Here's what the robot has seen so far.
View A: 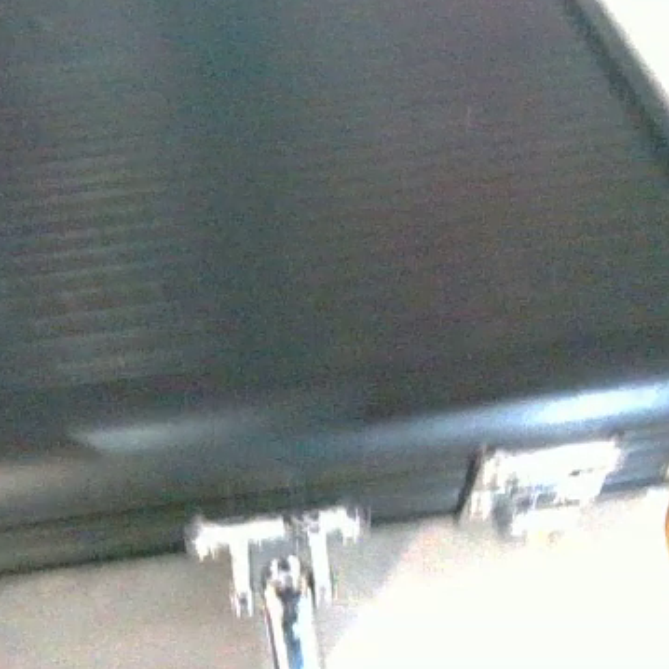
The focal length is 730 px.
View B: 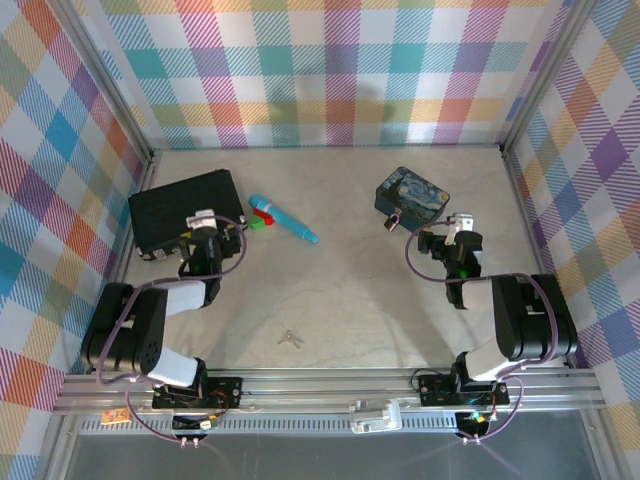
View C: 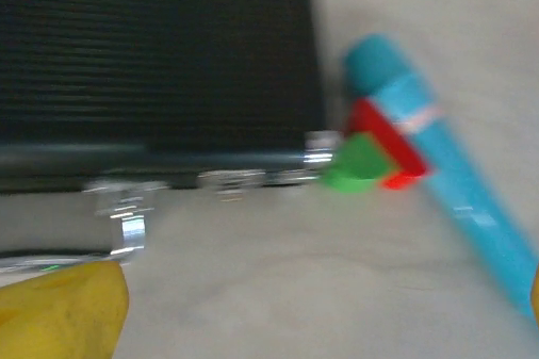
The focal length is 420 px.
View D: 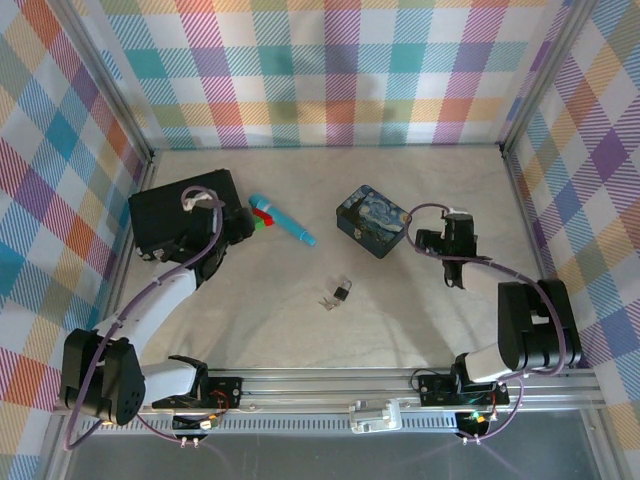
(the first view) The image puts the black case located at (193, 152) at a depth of 16 centimeters.
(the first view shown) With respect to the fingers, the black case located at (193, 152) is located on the left.
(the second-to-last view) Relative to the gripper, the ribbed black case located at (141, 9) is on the left.
